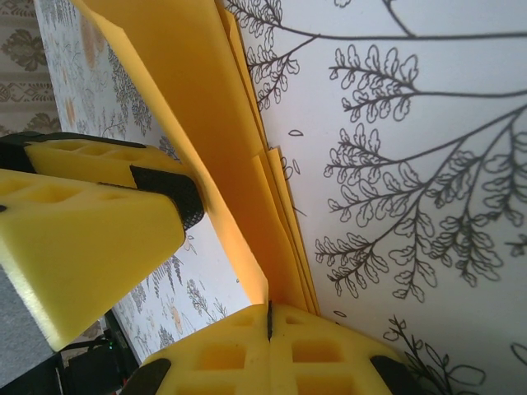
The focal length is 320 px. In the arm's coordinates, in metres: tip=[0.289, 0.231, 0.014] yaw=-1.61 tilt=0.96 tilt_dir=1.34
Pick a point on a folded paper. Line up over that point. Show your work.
Folded paper: pixel (189, 106)
Where the gripper would land: (285, 312)
Error right in the image ≈ -0.018 m
Error up in the image ≈ 0.060 m
Image right, in the arm's axes = (cos(yaw), sin(yaw)) = (cos(-1.61), sin(-1.61)) = (-0.039, -0.999)
Image up, in the arm's axes = (-sin(yaw), cos(yaw)) = (0.999, -0.039)
Move = error right × image right + error up × image up = -0.018 × (-0.039, -0.999) + 0.060 × (0.999, -0.039) = (0.061, 0.016) m
Target = tip + move = (0.289, 0.231) + (0.061, 0.016) = (0.350, 0.247) m
Distance to move = √(0.061² + 0.016²) = 0.063 m
Lined up already (within 0.02 m)? 0.063 ≥ 0.02, so no
